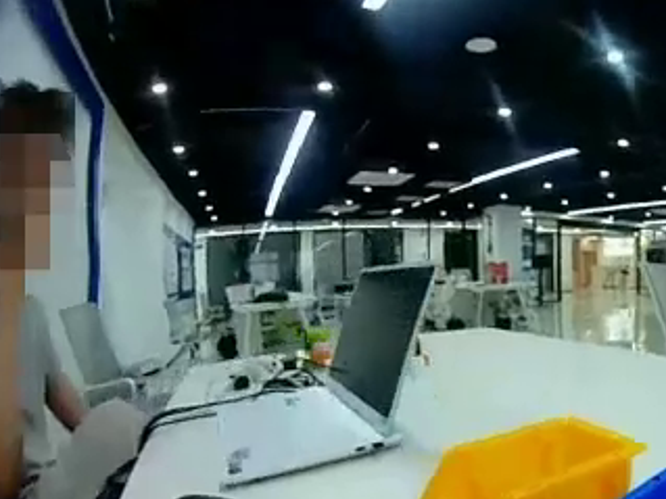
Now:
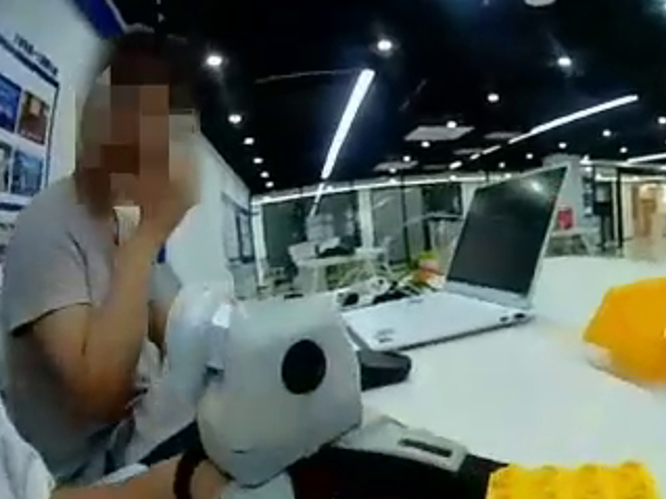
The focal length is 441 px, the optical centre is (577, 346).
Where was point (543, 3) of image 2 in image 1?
[485, 49]
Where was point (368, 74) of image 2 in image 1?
[309, 114]
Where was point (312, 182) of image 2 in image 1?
[255, 220]
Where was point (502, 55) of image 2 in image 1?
[442, 102]
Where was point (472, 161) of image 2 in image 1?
[414, 209]
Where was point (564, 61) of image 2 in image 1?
[504, 112]
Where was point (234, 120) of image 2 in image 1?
[178, 150]
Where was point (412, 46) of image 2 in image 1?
[352, 89]
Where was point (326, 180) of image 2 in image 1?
[270, 218]
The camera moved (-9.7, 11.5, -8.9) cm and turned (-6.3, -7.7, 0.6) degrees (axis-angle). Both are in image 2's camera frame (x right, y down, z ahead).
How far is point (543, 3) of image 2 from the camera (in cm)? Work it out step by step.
Match in image 1: (485, 49)
Lens distortion: too large to triangulate
Estimated depth ≈ 254.3 cm
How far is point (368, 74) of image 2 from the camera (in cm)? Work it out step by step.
Match in image 1: (309, 114)
Lens distortion: too large to triangulate
Estimated depth ≈ 329.1 cm
